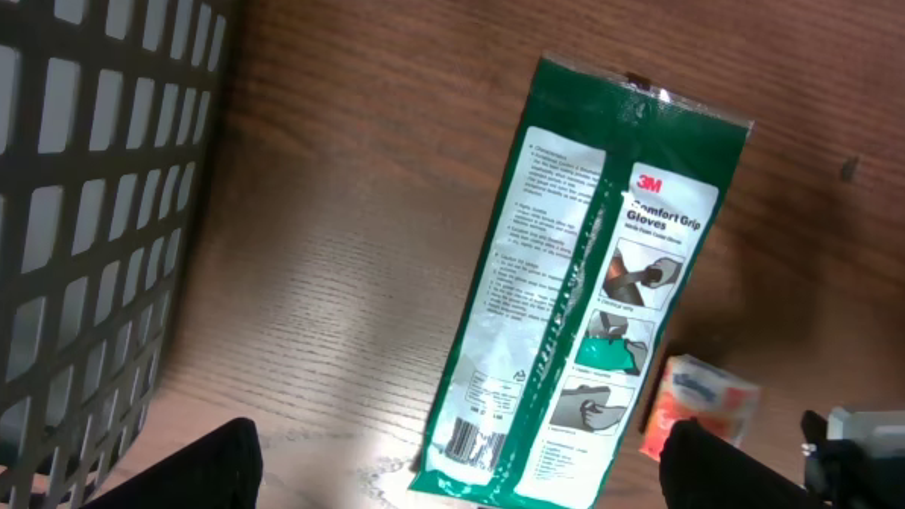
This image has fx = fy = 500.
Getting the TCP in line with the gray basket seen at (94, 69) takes 11 cm left and 6 cm up.
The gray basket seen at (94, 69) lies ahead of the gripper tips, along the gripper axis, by 9 cm.
